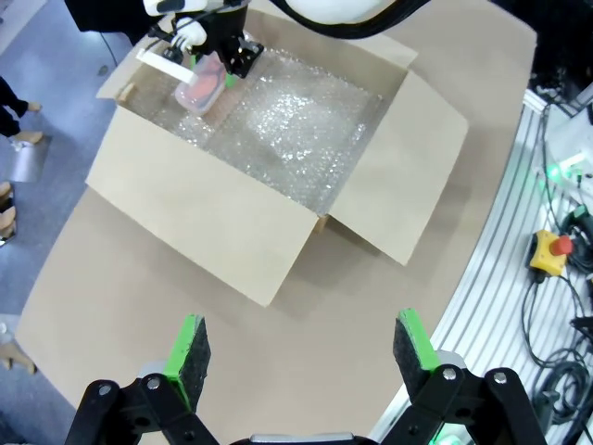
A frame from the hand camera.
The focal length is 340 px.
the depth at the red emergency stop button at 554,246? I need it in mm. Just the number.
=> 545
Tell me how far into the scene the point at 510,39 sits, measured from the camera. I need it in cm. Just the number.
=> 57.7
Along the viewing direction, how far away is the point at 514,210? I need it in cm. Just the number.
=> 64.0
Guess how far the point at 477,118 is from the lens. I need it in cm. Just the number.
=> 52.4
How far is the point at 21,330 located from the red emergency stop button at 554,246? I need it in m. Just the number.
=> 1.053
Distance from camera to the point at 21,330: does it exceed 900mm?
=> no
